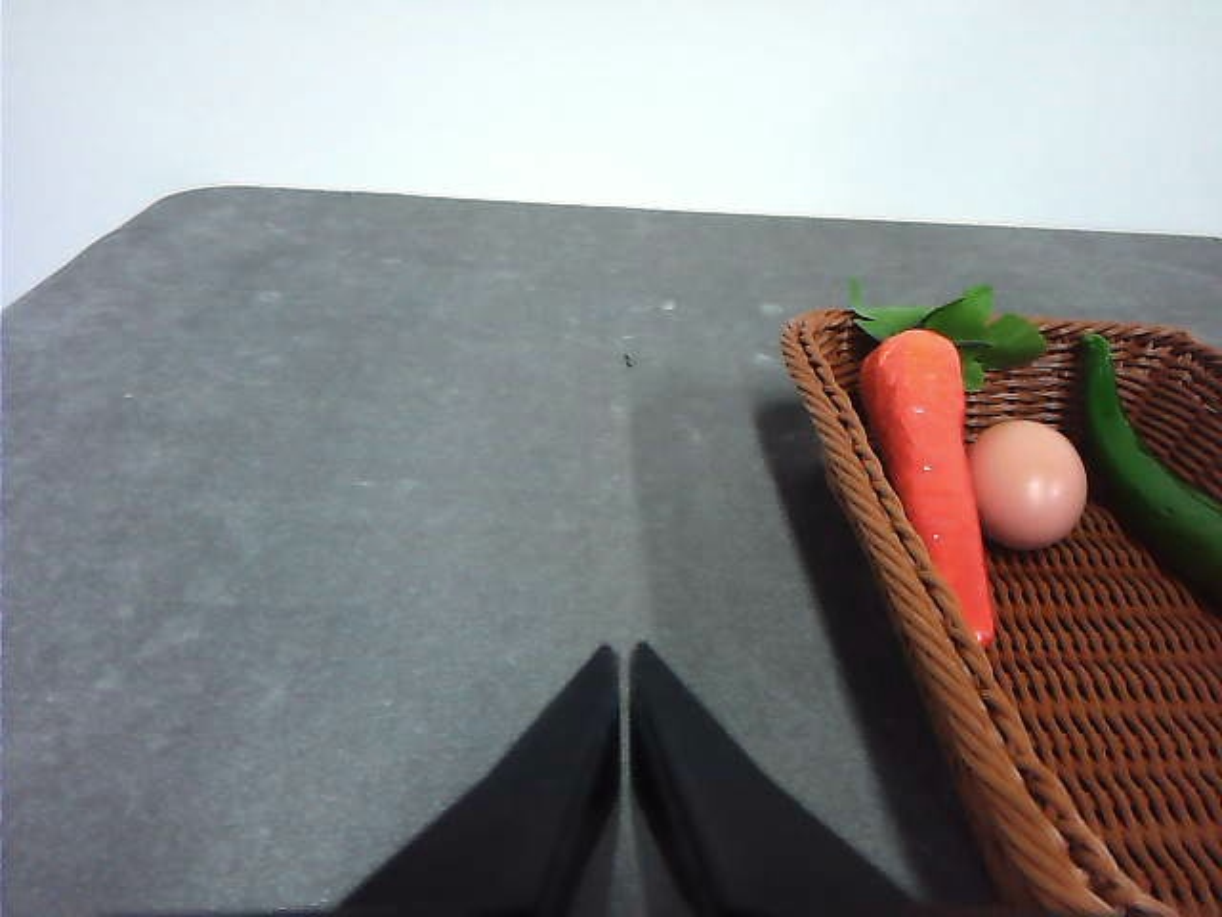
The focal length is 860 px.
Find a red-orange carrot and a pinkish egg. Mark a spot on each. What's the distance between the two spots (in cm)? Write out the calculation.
Red-orange carrot: pixel (934, 461), depth ~ 31.5 cm
Pinkish egg: pixel (1030, 484), depth ~ 31.1 cm
Difference in the image plane ~ 3.4 cm
Depth difference = 31.5 - 31.1 = 0.4 cm
Total distance = sqrt(difference in the image plane**2 + depth difference**2) = sqrt(3.4**2 + 0.4**2) = 3.4 cm
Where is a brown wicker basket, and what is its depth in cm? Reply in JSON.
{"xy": [917, 652], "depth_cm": 21.9}
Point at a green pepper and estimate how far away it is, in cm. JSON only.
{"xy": [1156, 488], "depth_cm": 33.5}
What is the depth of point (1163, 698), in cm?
27.4
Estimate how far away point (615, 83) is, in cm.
65.9
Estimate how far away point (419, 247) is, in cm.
60.8
